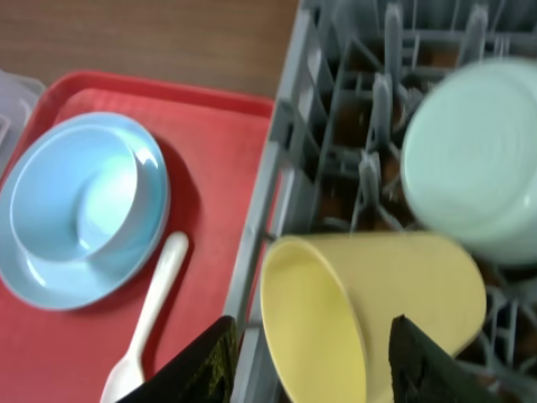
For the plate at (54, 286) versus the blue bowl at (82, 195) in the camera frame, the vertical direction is down.
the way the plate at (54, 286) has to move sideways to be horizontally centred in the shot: right.
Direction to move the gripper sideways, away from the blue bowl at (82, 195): right.
